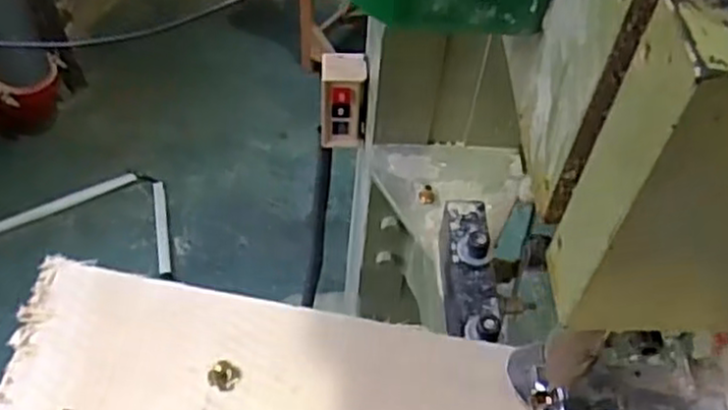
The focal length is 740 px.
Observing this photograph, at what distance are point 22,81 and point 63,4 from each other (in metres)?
0.422

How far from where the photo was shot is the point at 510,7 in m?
0.284

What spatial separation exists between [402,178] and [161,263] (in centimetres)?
106.2

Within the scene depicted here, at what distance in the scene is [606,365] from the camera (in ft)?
1.356

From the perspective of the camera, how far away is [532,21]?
0.941 feet

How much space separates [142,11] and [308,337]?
6.872 ft

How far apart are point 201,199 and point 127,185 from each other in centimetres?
18.5

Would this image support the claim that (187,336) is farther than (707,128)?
Yes

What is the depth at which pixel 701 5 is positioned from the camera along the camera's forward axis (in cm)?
18.7

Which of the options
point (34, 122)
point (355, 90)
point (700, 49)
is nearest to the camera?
point (700, 49)

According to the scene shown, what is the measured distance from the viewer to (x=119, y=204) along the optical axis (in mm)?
1743

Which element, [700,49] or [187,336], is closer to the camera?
[700,49]

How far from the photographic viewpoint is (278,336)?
1.411 ft

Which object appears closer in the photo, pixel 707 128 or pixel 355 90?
pixel 707 128

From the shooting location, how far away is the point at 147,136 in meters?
2.000

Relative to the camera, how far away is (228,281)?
1670 millimetres

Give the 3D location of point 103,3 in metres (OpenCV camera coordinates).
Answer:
(-0.772, -0.597, 2.194)

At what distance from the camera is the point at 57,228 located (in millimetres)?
1668

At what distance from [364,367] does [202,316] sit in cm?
9.8

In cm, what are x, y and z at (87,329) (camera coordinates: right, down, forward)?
(-15.5, 7.0, 41.6)

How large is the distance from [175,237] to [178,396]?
135.6 cm

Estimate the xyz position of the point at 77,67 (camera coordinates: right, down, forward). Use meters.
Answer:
(-0.761, -0.365, 1.963)

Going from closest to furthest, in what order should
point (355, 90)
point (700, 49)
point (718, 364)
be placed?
point (700, 49) < point (718, 364) < point (355, 90)
